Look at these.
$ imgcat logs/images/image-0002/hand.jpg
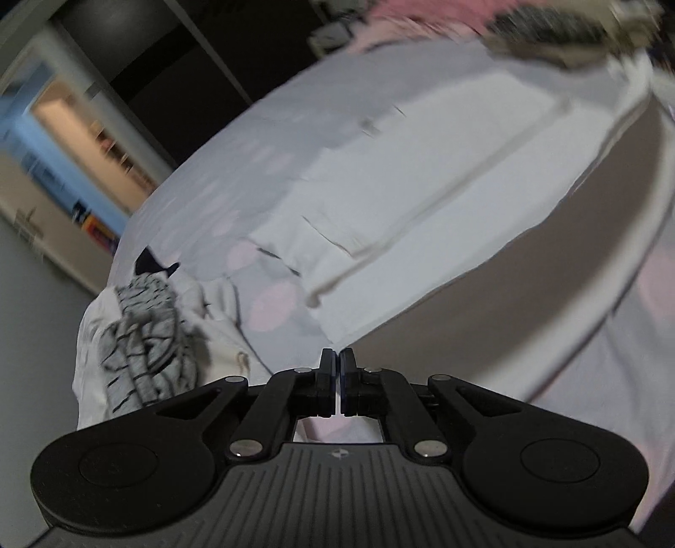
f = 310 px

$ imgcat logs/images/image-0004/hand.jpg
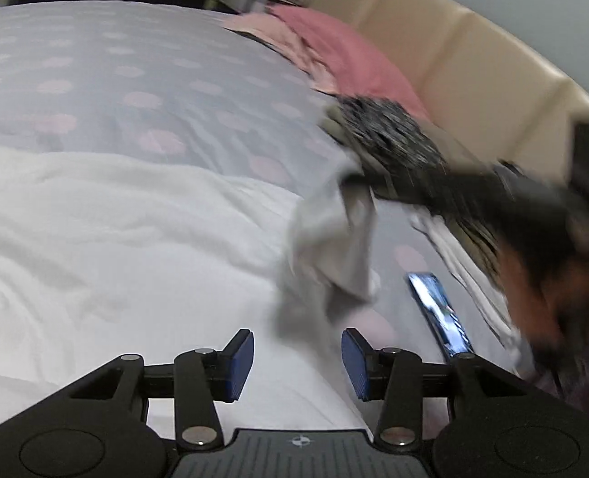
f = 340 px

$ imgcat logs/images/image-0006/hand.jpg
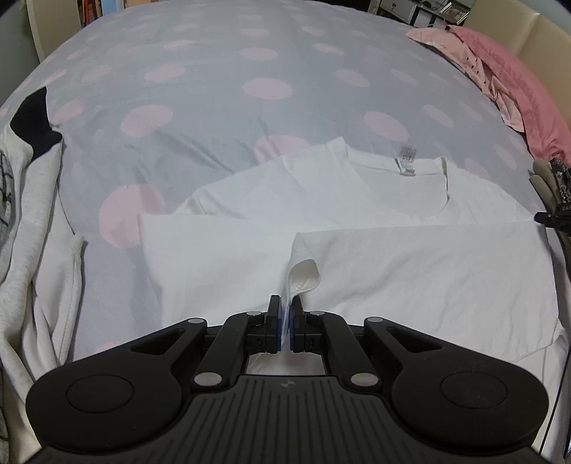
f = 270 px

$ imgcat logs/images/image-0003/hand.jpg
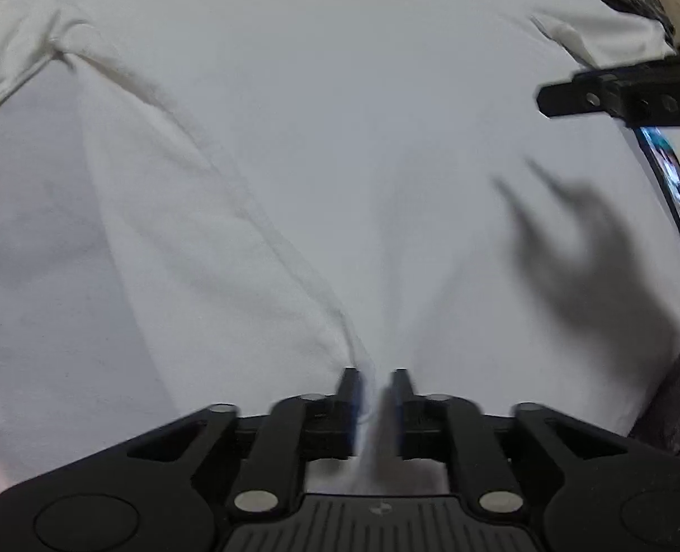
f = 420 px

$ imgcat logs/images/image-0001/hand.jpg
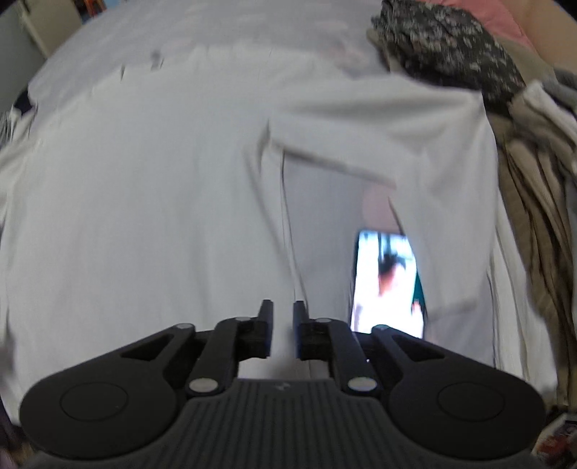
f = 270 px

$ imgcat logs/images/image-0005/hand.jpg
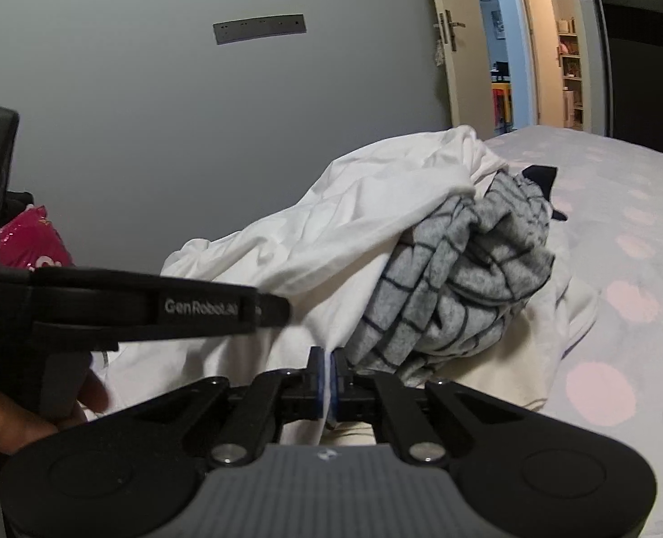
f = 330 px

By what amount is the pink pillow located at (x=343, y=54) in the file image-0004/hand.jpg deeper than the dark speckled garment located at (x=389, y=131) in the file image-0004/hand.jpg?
221 mm

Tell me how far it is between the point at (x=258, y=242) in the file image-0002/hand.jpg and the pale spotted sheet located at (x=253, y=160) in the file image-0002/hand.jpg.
370 mm

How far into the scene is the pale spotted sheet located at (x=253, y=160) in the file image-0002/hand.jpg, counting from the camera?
719 mm

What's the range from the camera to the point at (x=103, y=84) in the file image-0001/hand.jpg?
345 mm

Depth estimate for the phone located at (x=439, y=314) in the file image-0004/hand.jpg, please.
437 mm

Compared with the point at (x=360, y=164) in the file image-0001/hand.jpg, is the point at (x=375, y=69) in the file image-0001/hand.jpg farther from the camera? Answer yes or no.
yes

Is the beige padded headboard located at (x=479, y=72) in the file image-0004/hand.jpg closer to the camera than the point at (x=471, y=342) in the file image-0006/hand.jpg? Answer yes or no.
no

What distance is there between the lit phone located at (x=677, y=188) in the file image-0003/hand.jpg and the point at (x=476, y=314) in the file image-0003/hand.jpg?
322 mm

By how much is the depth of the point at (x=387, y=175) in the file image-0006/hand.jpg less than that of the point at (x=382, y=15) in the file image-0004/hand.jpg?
921 mm

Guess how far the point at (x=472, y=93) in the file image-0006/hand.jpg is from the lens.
535 mm

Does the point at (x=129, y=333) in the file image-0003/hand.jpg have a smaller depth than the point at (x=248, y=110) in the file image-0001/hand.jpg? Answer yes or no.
yes

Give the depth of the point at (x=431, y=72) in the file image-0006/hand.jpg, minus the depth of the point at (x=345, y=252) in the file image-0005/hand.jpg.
378 mm

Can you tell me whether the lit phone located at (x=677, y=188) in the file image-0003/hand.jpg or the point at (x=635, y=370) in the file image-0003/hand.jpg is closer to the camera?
the point at (x=635, y=370) in the file image-0003/hand.jpg

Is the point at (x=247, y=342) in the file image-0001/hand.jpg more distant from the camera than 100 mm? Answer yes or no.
no

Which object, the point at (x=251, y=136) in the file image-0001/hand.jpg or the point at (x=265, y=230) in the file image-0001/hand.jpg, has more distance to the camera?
the point at (x=251, y=136) in the file image-0001/hand.jpg

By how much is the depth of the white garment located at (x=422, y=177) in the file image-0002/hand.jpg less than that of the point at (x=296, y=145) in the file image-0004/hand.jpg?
247 mm

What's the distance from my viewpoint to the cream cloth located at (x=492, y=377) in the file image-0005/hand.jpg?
208 mm

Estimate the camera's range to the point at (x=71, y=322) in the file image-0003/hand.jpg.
148 mm

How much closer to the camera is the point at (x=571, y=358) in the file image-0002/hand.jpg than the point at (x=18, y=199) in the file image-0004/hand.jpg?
106 mm

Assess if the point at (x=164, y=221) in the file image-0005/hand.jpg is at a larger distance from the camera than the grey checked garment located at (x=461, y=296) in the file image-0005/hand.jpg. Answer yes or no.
yes

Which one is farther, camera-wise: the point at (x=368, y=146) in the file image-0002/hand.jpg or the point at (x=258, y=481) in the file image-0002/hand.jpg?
the point at (x=368, y=146) in the file image-0002/hand.jpg

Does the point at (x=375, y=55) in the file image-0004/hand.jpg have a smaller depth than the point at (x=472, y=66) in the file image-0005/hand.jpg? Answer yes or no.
yes

